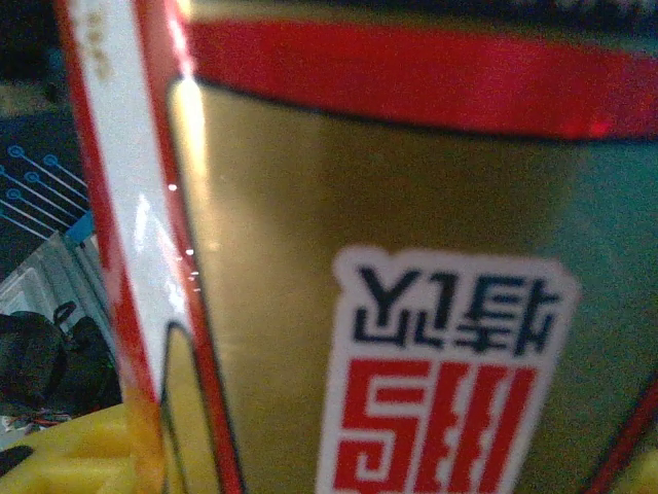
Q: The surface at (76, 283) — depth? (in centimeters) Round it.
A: About 58 cm
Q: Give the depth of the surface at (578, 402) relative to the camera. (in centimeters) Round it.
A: About 5 cm
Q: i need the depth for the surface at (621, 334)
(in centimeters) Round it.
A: About 5 cm
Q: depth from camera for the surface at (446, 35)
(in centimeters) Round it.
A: About 4 cm
